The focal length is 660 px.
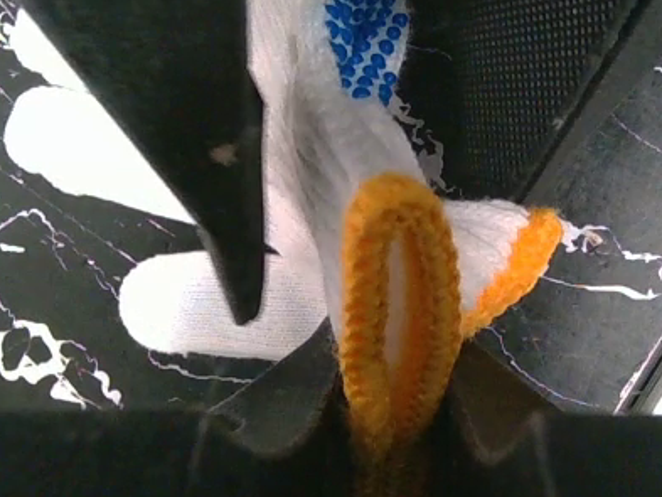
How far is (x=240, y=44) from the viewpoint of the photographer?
72mm

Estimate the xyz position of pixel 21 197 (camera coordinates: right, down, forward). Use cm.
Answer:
(-10.9, -1.8, 24.5)

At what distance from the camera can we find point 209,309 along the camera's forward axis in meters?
0.19

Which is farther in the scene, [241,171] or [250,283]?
[250,283]

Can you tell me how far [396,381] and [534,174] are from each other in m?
0.05

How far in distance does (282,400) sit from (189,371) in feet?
0.47

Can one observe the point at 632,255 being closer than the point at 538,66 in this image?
No

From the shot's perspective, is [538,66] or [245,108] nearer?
[245,108]

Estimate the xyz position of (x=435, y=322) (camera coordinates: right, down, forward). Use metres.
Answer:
(0.014, 0.010, 0.088)

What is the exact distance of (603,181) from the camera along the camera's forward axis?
173 mm

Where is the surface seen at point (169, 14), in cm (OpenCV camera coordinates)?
(-1.6, -2.3, 6.5)

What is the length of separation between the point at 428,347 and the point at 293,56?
0.201ft

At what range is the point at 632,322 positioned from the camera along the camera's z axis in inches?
6.79

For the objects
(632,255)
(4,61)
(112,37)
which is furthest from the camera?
(4,61)

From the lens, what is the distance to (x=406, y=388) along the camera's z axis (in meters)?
0.09

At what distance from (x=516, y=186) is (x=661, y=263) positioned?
0.07 m

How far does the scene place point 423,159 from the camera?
0.19 m

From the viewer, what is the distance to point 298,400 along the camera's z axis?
0.281 feet

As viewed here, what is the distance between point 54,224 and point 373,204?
0.615 ft

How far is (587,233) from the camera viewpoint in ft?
0.58

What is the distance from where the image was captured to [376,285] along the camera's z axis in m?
0.09

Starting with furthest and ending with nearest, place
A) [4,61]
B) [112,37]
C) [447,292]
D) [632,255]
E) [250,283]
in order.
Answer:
1. [4,61]
2. [632,255]
3. [250,283]
4. [447,292]
5. [112,37]

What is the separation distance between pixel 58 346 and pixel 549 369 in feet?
0.55
